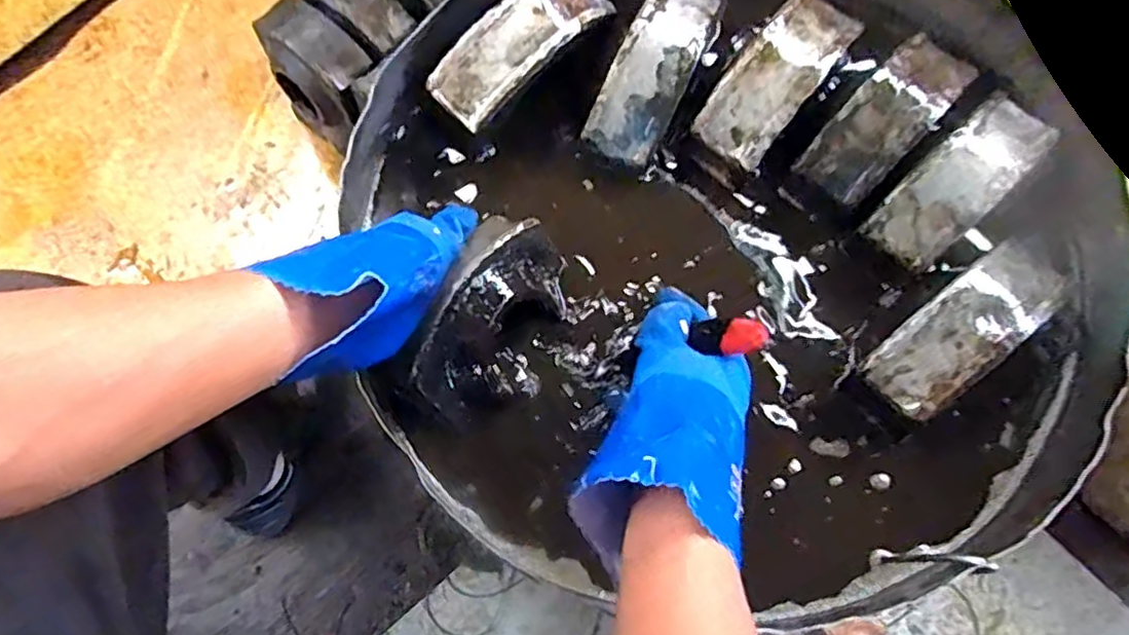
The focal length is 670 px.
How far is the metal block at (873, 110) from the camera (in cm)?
52.1
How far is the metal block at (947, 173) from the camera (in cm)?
50.8
